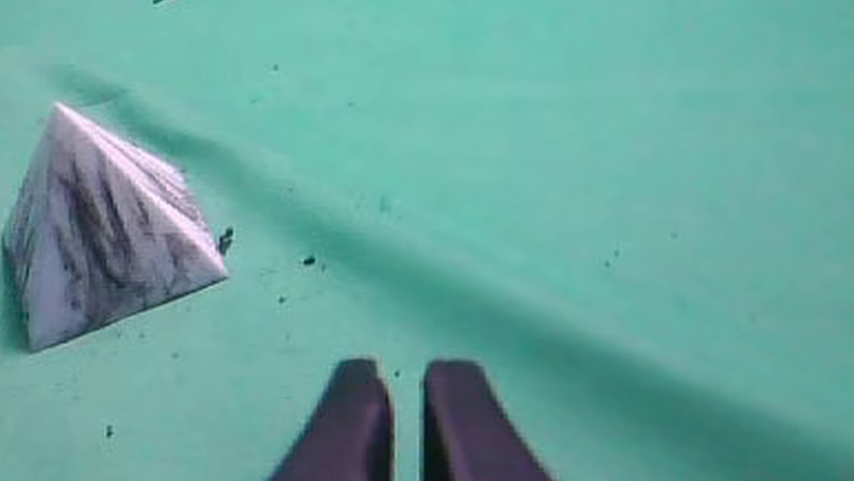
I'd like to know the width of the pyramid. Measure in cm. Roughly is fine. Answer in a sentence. I'd estimate 6 cm.
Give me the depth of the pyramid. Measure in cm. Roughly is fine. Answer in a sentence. It's 32 cm away.
